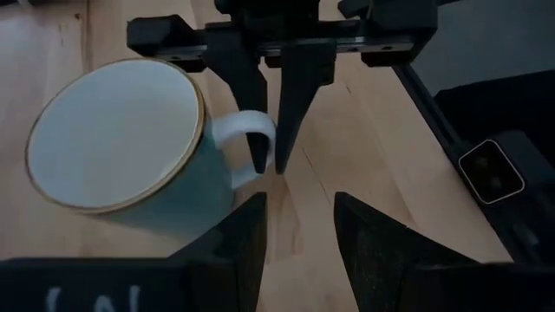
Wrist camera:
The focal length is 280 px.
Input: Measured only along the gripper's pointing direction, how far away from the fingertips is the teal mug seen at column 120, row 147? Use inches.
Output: ~1.3 in
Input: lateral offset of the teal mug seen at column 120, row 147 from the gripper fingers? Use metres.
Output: left 0.087 m
